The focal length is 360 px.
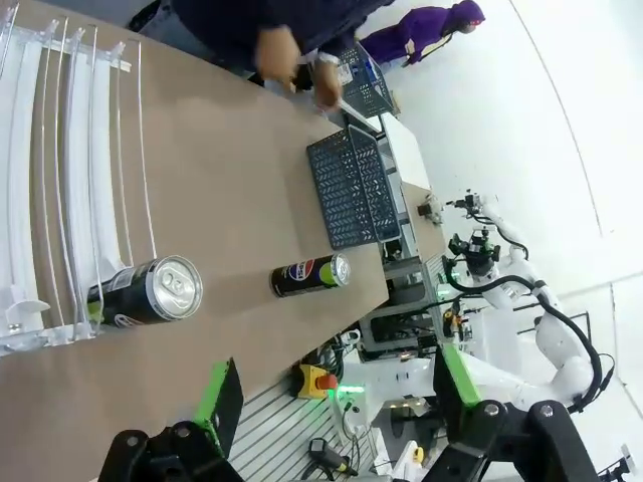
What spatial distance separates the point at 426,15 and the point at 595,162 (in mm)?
2386

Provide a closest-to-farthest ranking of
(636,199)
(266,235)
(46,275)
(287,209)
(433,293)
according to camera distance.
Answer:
(46,275)
(266,235)
(287,209)
(433,293)
(636,199)

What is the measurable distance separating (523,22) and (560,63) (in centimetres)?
68.7

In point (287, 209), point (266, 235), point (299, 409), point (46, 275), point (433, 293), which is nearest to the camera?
point (46, 275)

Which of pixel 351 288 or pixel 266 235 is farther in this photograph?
pixel 351 288

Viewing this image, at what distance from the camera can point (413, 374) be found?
3.014 ft

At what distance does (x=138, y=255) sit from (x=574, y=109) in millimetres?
4336

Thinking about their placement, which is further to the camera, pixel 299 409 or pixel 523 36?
pixel 523 36

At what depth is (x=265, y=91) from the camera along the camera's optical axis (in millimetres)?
780

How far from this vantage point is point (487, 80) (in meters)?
3.612

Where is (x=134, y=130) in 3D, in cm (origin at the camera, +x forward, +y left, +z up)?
(44.7, 26.4, 16.4)

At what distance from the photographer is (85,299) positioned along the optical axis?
33.6cm

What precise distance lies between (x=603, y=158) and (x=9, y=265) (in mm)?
4429

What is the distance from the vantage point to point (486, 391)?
0.801 metres

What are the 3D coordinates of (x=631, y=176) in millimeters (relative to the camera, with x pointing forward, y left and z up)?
(2851, -3317, 761)

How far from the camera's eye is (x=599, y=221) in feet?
10.102

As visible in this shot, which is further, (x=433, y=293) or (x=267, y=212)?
(x=433, y=293)

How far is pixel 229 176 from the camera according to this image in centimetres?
61.6

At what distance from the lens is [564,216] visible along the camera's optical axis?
129.54 inches

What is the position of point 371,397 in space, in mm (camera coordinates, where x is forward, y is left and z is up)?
(974, -139, -427)

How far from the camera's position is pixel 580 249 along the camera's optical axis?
3.206m

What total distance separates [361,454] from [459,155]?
3571mm

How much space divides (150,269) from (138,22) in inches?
75.33
